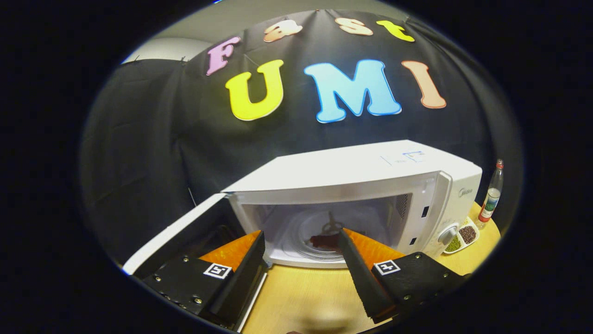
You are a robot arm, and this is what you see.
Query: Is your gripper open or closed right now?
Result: Your gripper is open, with a gap between its two fingers.
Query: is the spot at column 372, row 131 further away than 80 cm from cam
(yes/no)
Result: No.
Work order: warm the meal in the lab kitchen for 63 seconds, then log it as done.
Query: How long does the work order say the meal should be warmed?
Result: The work order says to warm it for 63 seconds.
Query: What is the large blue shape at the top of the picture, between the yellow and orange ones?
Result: A letter M
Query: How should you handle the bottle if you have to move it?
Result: Grip it gently and keep it upright.
